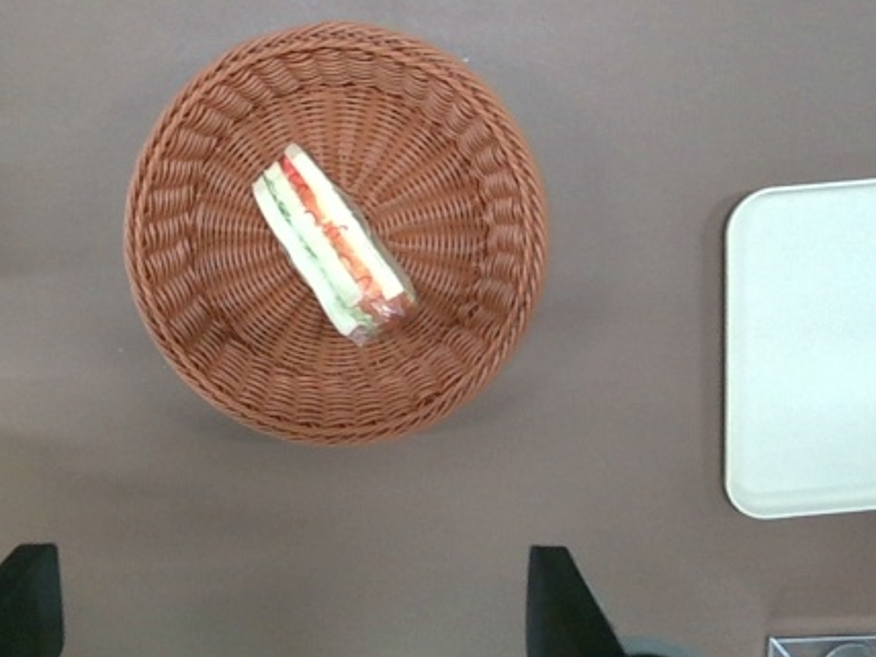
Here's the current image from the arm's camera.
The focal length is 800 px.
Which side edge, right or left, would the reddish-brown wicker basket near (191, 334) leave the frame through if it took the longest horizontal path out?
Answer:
right
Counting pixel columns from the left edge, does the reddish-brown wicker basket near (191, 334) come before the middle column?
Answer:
yes
